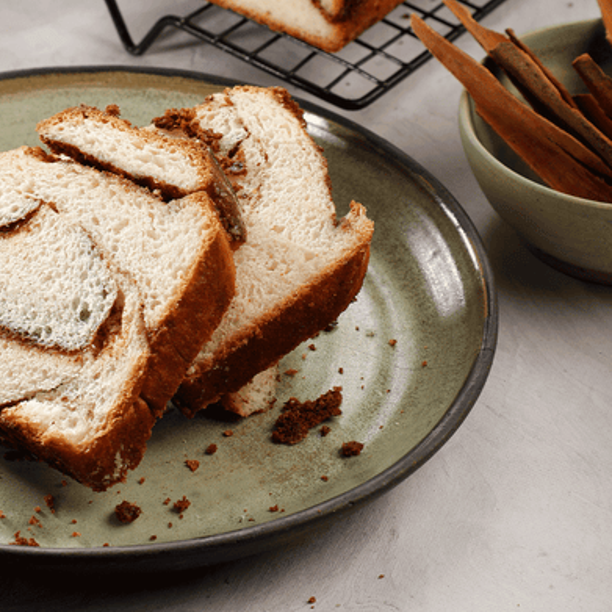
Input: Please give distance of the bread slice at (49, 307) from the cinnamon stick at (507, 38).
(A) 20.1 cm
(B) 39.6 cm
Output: A
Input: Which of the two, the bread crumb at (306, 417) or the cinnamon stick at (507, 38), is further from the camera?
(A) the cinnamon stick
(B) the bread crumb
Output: A
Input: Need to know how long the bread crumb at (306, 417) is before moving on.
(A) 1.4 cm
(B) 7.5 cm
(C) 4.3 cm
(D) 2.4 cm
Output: D
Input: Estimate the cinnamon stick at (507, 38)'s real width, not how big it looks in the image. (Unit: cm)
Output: 1.1 cm
